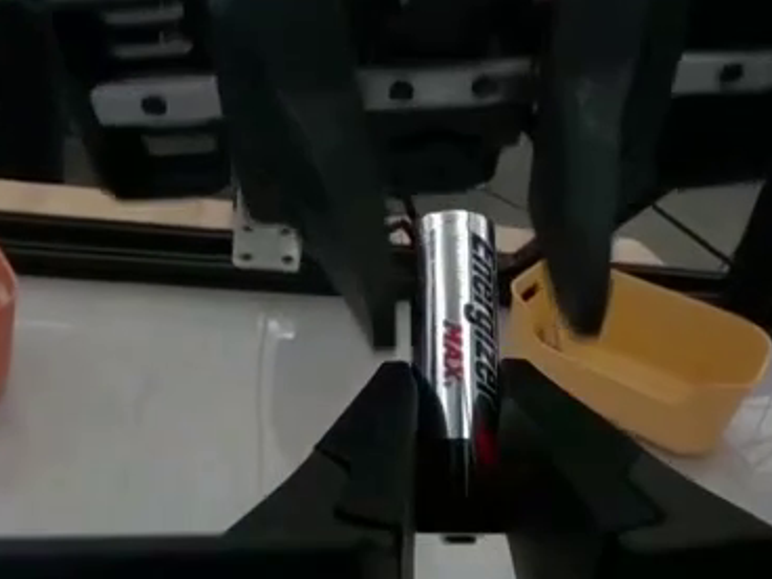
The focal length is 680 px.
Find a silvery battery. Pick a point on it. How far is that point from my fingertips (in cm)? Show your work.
Where the fingertips would meet: pixel (451, 395), depth ≈ 11.0 cm
Silvery battery: pixel (456, 342), depth ≈ 10.1 cm
Forward = object depth - fingertip depth = 10.1 - 11.0 = -0.9 cm
Right of the fingertips ≈ 0.0 cm
Down from the fingertips ≈ -0.9 cm
Total distance = sqrt(forward^2 + right^2 + down^2) = sqrt((-0.9)^2 + 0.0^2 + (-0.9)^2) = 1.3 cm
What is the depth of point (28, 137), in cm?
138.1
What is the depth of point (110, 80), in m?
0.163
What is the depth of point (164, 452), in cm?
34.3
